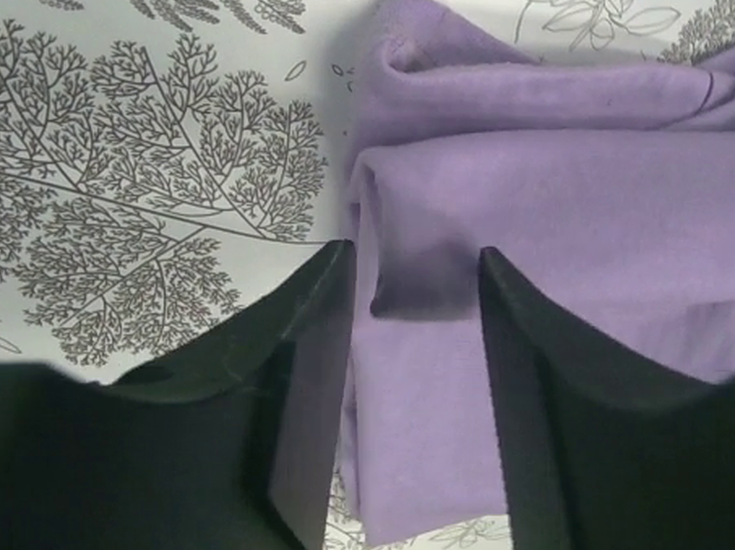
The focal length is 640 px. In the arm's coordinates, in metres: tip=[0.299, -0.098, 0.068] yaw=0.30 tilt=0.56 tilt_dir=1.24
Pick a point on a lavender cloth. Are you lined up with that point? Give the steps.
Lavender cloth: at (734, 213)
Going straight down, the gripper lands at: (406, 252)
Gap right in the image ≈ 0.093 m
Gap up in the image ≈ -0.001 m
Image right, in the arm's axes = (cos(yaw), sin(yaw)) = (cos(0.30), sin(0.30)) = (0.955, 0.296)
Image up, in the arm's axes = (-sin(yaw), cos(yaw)) = (-0.296, 0.955)
Move = gap right × image right + gap up × image up = 0.093 × (0.955, 0.296) + (-0.001) × (-0.296, 0.955) = (0.089, 0.027) m
New position = tip + move = (0.299, -0.098) + (0.089, 0.027) = (0.388, -0.071) m
Length of the move = √(0.089² + 0.027²) = 0.093 m
Lined up (within 0.02 m)? 0.093 ≥ 0.02, so no
